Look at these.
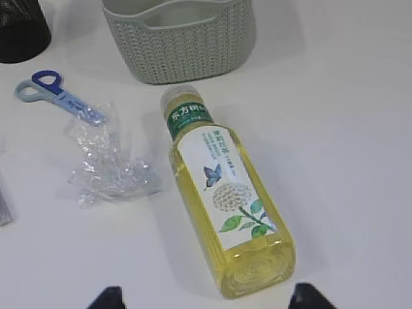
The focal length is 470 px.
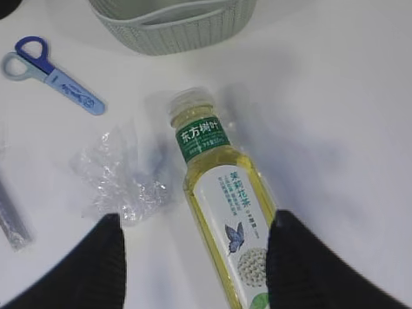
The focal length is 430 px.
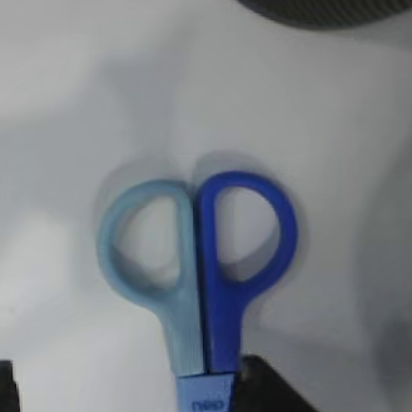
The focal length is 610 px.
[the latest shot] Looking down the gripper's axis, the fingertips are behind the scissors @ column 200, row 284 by 47 mm.
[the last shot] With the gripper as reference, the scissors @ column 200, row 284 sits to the right.
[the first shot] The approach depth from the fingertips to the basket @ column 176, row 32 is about 382 mm.
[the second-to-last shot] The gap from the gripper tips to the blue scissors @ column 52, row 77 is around 348 mm.
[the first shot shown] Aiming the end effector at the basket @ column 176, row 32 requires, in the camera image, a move up.
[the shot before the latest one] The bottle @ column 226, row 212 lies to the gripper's right.
